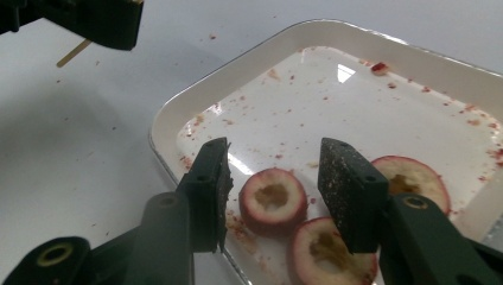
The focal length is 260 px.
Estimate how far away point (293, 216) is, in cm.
9.7
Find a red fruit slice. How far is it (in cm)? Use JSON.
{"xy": [413, 177], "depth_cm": 9.6}
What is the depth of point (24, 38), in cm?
31.0
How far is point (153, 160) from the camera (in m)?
0.152
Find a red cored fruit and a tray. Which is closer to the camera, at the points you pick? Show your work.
Red cored fruit: pixel (273, 200), depth ≈ 10.4 cm
Tray: pixel (298, 93), depth ≈ 16.2 cm
Depths: 10.4 < 16.2
Closer to the camera: red cored fruit
